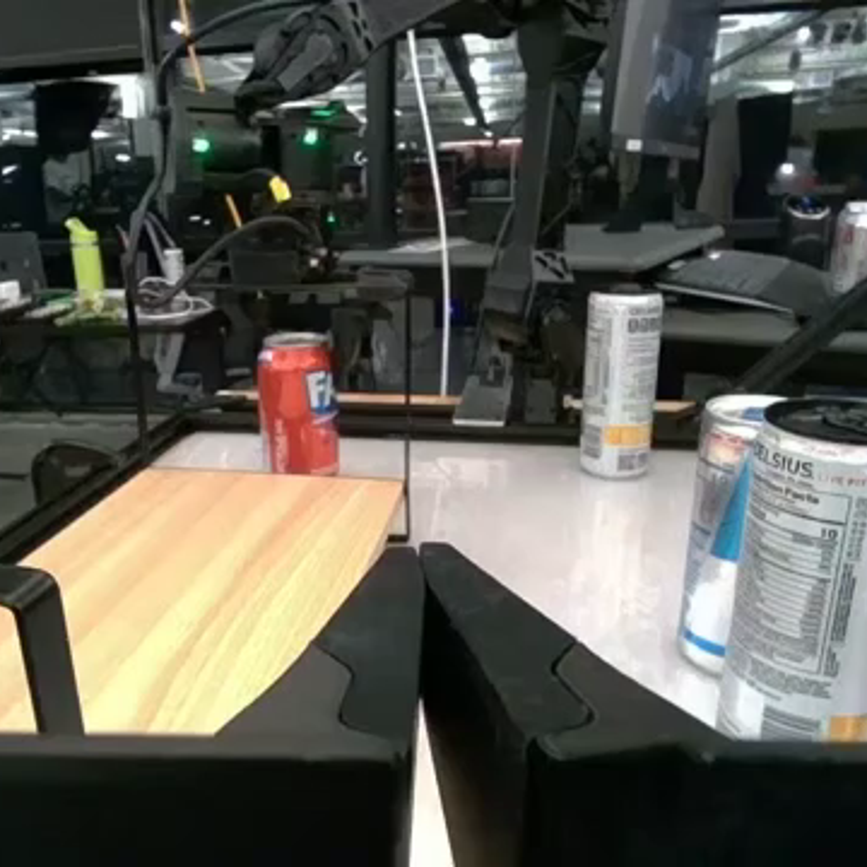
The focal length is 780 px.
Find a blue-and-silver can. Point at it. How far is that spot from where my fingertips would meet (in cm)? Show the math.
Where the fingertips would meet: at (409, 577), depth ≈ 11.0 cm
Blue-and-silver can: at (733, 413), depth ≈ 37.2 cm
Forward = object depth - fingertip depth = 37.2 - 11.0 = 26.2 cm
Right of the fingertips ≈ 18.0 cm
Down from the fingertips ≈ -3.3 cm
Straight-line distance = √(forward² + right² + down²) = √(26.2² + 18.0² + (-3.3)²) = 32.0 cm
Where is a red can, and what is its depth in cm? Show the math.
Position in the image: (299, 437)
Edges: (261, 406), (336, 401)
Span in pixels = √((336 - 261)² + (406 - 401)²) = 75 px
Real span ≈ 6.1 cm
Distance from the camera = focal length · real span / span in pixels = 780 · 6.1 / 75 = 63.4 cm
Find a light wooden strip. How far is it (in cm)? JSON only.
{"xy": [210, 567], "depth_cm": 42.9}
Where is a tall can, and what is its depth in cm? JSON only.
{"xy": [846, 456], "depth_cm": 25.5}
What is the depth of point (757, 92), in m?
3.30
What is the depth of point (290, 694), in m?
0.06
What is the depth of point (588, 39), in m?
0.65
